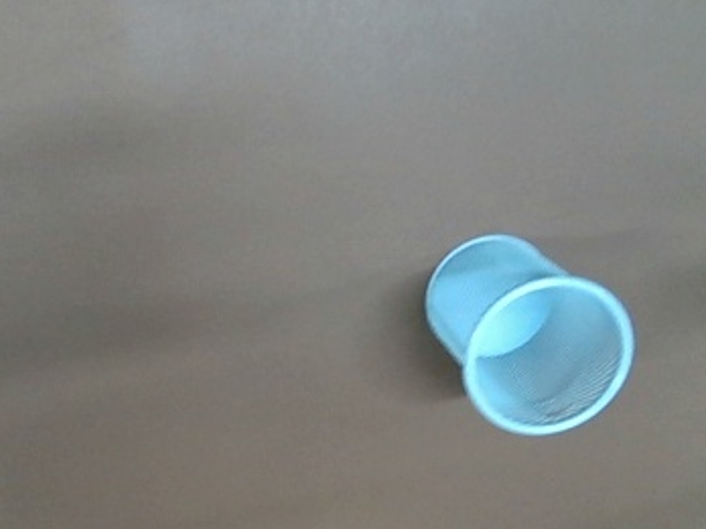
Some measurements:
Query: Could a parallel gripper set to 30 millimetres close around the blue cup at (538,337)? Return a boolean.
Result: false
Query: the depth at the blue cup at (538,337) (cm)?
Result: about 49.7 centimetres
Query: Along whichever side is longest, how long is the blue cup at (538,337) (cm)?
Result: about 12.3 centimetres
